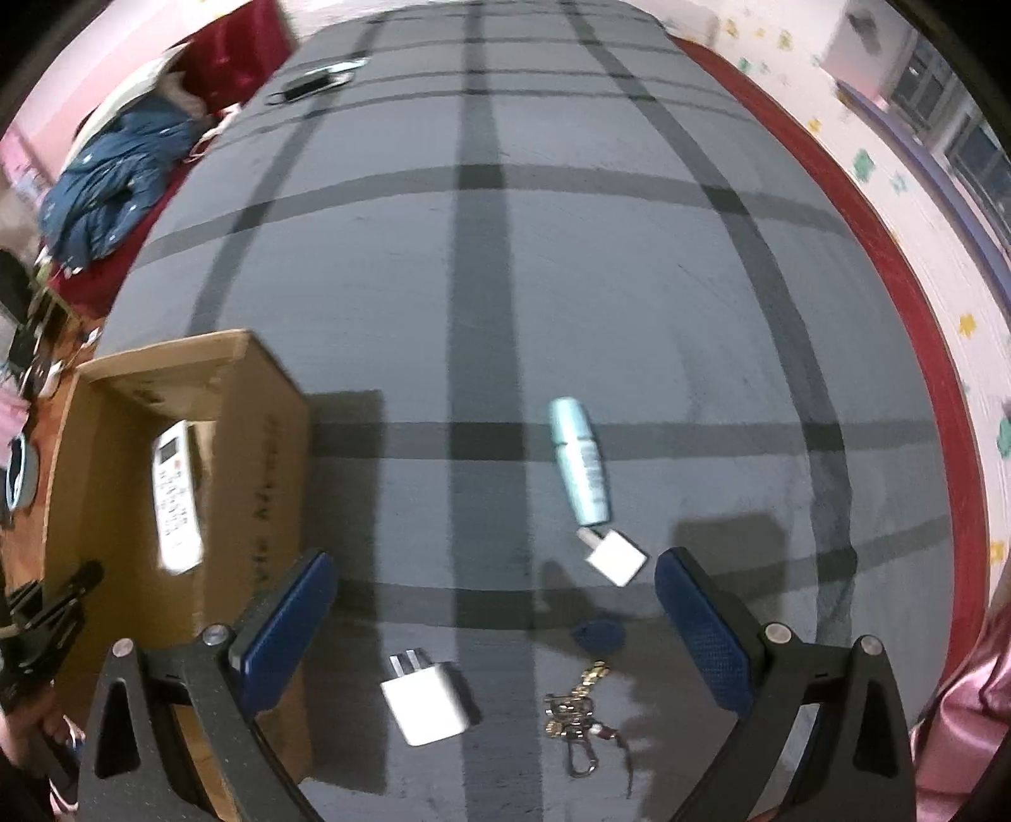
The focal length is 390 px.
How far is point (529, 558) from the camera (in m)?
0.249
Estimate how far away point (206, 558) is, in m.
0.144
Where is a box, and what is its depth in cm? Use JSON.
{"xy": [266, 456], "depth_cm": 20.9}
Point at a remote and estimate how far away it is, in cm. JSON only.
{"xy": [175, 494], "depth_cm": 23.7}
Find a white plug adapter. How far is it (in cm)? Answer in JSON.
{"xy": [427, 699], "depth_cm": 20.6}
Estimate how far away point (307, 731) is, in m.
0.204
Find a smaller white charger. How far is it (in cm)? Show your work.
Pixel: (615, 557)
Edge pixels: (594, 567), (622, 534)
Apparent span = √((622 − 594)² + (567 − 534)²) = 43 px
Actual span ≈ 2.7 cm
Depth = focal length × actual span / apparent span = 390 × 2.7 / 43 = 24.5 cm
